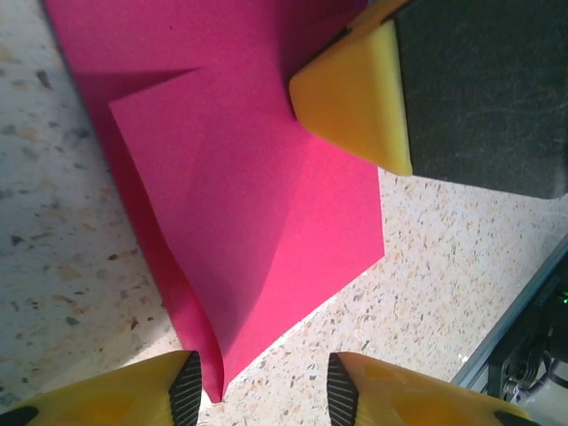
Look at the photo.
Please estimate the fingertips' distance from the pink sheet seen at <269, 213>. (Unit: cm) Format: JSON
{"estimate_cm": 4.6}
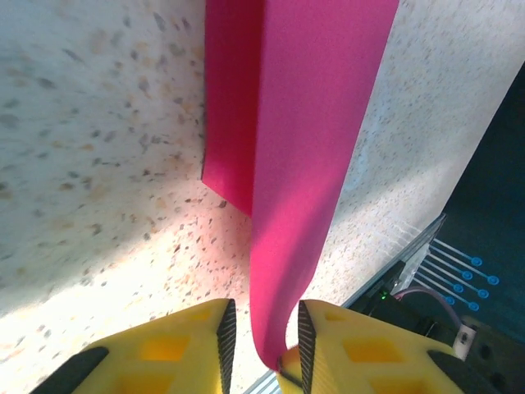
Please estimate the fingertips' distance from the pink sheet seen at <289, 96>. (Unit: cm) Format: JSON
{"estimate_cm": 6.7}
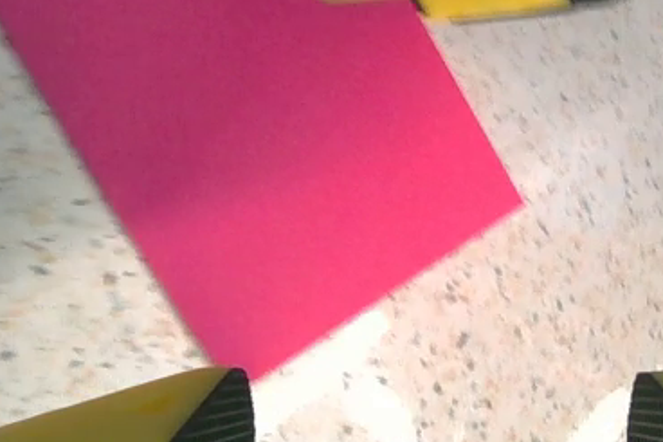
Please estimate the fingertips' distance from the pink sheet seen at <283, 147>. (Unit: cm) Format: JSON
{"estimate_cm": 12.0}
